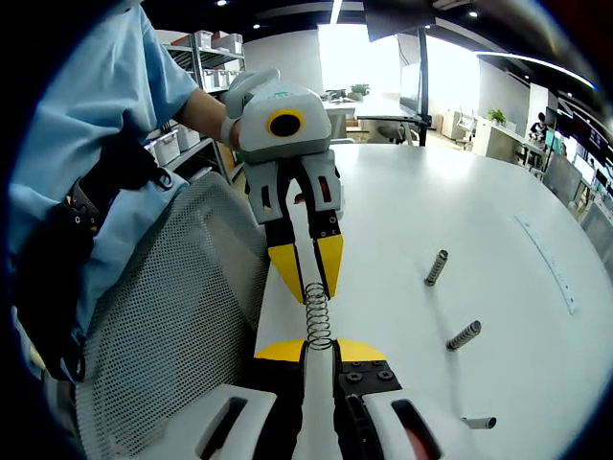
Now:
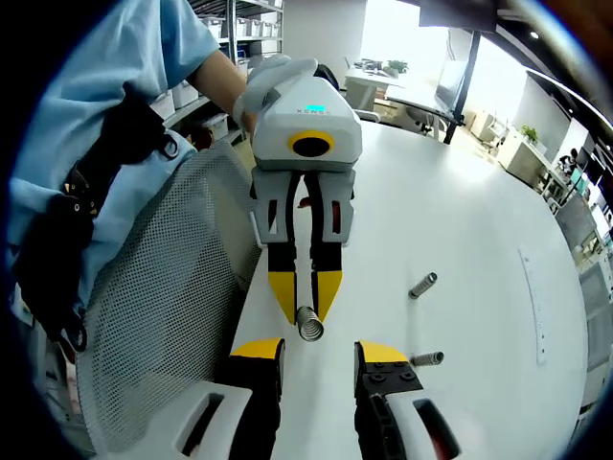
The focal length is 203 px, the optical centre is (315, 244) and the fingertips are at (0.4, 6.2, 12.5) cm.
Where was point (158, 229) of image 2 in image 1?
[159, 258]
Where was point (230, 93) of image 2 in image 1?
[216, 121]
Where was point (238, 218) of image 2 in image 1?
[240, 251]
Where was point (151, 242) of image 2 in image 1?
[153, 271]
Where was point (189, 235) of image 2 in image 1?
[191, 266]
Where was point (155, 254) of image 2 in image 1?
[158, 283]
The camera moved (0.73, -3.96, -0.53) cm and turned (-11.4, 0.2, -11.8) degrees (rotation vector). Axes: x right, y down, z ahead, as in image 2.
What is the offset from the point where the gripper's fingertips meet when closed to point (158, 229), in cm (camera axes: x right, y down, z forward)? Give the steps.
In image 1: (159, 258)
Lens distortion: large, but it has little effect on this depth
Corrected for the turn = (159, 258) rotated by (11.4, -0.2, 11.8) degrees = (159, 184)
Shift in y = 184 − 229 = -45 px
Pixels from centre = 184 − 244 = -60 px
Depth = (focal length × move down − pixels from centre × move ahead) / shift = (203 × (-3.96) − (-60) × (-0.53)) / (-45) = (-803.88 − 31.8) / (-45) = -835.68 / (-45) = 18.6 cm
Right of the camera ≈ -18.5 cm
Down from the camera ≈ -1.8 cm
Offset = (right, down, depth) − fingertips = (-18.5, -1.8, 18.6) − (0.4, 6.2, 12.5) = (-18.9, -8.0, 6.1) cm
Between the fingers? no
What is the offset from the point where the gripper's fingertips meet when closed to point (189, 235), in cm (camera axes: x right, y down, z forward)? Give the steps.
In image 1: (191, 266)
Lens distortion: large, but it has little effect on this depth
Corrected for the turn = (191, 266) rotated by (11.4, -0.2, 11.8) degrees = (191, 199)
Shift in y = 199 − 235 = -36 px
Pixels from centre = 199 − 244 = -45 px
Depth = (focal length × move down − pixels from centre × move ahead) / shift = (203 × (-3.96) − (-45) × (-0.53)) / (-36) = (-803.88 − 23.85) / (-36) = -827.73 / (-36) = 23.0 cm
Right of the camera ≈ -16.6 cm
Down from the camera ≈ -1.2 cm
Offset = (right, down, depth) − fingertips = (-16.6, -1.2, 23.0) − (0.4, 6.2, 12.5) = (-17.0, -7.4, 10.5) cm
Between the fingers? no
